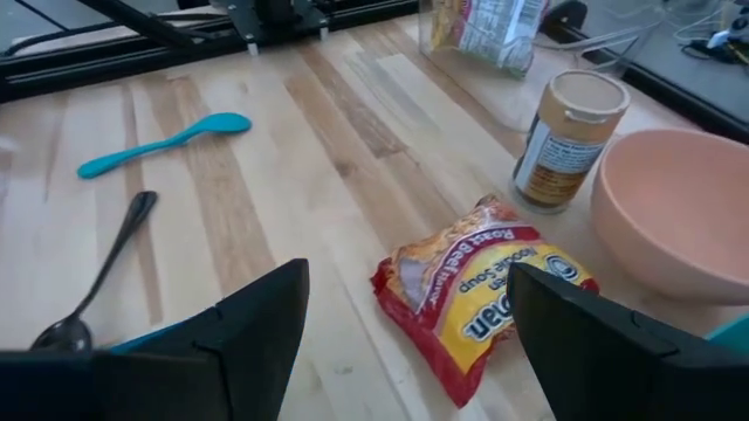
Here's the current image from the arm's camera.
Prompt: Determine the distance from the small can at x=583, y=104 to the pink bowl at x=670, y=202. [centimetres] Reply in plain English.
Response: Going straight from the small can at x=583, y=104 to the pink bowl at x=670, y=202 covers 13.4 cm.

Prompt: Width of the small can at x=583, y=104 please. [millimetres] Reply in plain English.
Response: The small can at x=583, y=104 is approximately 55 mm in width.

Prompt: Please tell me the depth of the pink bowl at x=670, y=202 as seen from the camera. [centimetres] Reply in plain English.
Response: The distance from the camera to the pink bowl at x=670, y=202 is 33.0 cm.

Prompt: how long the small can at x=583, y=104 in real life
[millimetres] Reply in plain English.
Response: The longest visible dimension of the small can at x=583, y=104 is 121 mm.

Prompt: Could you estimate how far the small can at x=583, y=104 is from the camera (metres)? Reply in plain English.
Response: The estimated depth of the small can at x=583, y=104 from the camera is 0.284 m.

